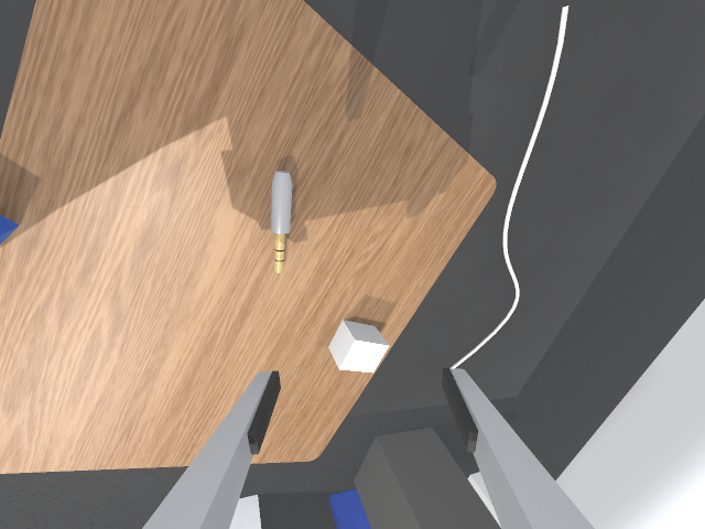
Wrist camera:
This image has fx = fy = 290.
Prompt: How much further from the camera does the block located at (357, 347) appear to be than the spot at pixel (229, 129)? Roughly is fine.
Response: 0.07m

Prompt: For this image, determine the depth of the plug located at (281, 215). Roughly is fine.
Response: 0.18m

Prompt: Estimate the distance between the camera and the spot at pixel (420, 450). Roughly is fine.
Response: 1.69m

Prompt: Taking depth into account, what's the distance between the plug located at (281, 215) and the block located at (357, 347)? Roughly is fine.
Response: 0.12m

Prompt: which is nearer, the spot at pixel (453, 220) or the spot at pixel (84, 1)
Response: the spot at pixel (84, 1)

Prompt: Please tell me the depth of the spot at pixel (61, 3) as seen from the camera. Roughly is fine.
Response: 0.12m

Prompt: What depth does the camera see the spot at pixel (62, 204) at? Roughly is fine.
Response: 0.15m

